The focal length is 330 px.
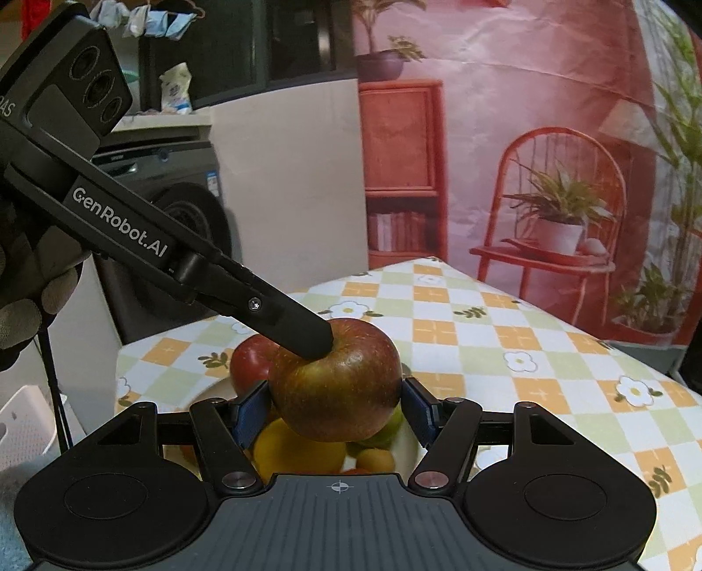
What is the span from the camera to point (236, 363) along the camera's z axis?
223mm

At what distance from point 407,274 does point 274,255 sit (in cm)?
85.0

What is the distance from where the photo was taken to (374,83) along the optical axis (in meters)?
0.664

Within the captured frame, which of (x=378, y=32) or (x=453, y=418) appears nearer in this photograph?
(x=453, y=418)

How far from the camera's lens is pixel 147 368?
0.353 meters

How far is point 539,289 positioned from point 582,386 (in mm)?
606

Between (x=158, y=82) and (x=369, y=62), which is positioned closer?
(x=369, y=62)

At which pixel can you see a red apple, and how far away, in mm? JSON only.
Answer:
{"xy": [250, 363], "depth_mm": 220}

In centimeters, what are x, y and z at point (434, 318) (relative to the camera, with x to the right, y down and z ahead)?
(13.1, 1.5, 42.2)

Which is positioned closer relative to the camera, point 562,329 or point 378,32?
point 562,329

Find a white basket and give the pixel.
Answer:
[26, 422]

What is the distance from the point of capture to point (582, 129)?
21.80 inches

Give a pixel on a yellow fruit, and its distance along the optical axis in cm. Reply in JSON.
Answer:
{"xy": [299, 453], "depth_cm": 18.4}

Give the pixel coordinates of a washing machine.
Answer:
[176, 211]

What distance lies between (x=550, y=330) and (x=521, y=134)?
54.0cm

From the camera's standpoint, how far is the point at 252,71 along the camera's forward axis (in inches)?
42.97

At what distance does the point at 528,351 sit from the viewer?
339mm

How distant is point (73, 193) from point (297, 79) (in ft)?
4.153

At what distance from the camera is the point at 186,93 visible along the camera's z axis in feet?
3.627

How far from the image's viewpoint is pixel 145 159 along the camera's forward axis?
817 mm

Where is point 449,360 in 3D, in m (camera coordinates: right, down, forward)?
(0.124, 0.058, 0.339)
